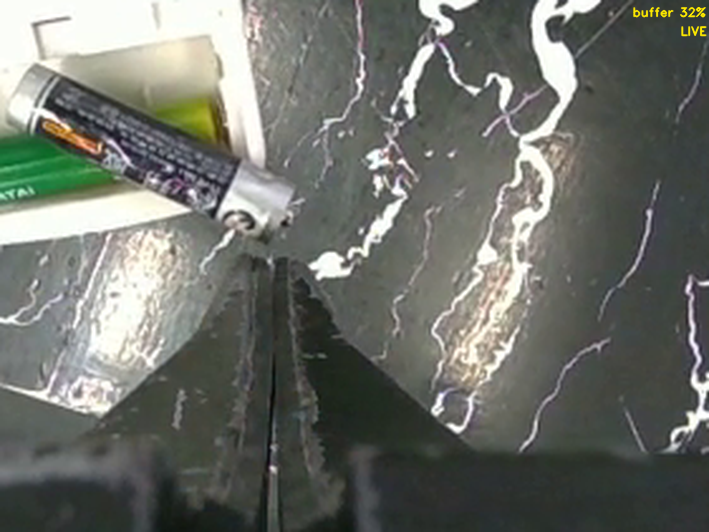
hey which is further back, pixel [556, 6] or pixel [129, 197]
Pixel [556, 6].
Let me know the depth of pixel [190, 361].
About 10.3 cm.
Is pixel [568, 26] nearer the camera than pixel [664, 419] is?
Yes.
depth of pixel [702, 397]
About 39.3 cm.
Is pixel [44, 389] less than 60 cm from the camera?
Yes.
